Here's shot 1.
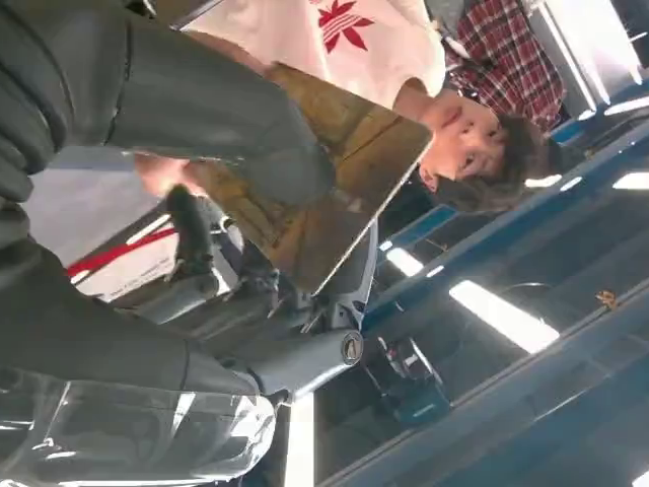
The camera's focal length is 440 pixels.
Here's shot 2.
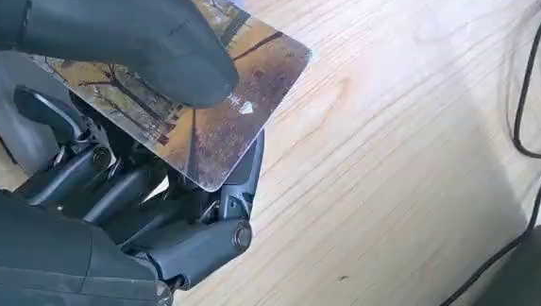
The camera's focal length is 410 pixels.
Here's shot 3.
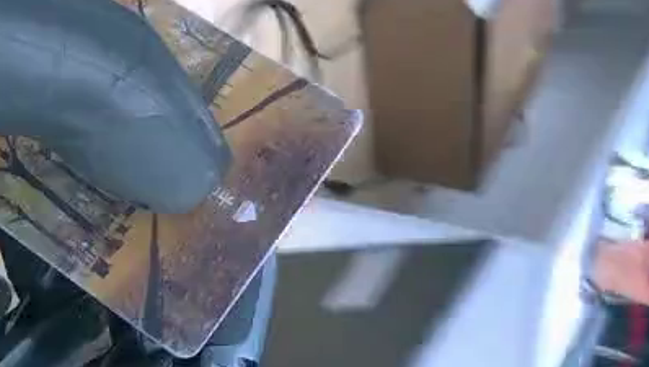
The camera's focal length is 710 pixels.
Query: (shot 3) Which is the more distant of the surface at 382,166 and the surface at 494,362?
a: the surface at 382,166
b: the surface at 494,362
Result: a
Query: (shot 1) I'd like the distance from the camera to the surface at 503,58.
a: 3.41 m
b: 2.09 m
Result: b
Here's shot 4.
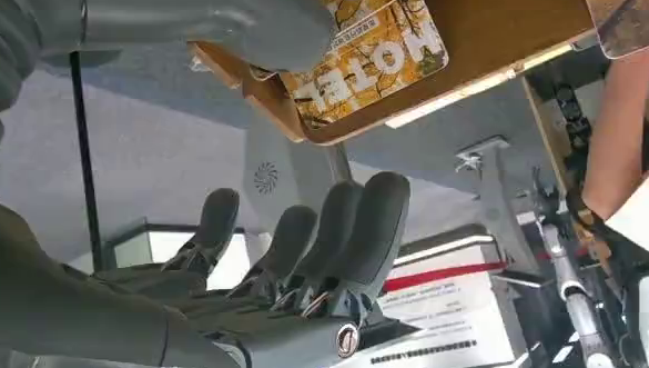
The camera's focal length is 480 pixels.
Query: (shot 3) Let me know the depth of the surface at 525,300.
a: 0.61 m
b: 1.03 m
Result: a
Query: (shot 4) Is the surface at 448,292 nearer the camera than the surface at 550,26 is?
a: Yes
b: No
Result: b
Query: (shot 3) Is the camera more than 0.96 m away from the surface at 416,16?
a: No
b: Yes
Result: a
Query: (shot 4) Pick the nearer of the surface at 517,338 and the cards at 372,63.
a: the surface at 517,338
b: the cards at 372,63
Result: b
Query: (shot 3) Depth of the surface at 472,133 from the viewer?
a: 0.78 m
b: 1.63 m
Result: a
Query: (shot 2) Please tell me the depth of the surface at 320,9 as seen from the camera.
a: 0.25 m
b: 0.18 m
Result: a
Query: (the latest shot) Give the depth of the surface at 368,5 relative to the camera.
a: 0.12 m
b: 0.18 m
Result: a
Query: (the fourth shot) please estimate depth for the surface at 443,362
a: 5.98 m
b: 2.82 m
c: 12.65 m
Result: a
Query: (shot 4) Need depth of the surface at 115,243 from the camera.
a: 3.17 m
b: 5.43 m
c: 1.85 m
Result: a
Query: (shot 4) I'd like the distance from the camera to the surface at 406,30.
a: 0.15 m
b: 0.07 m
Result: a
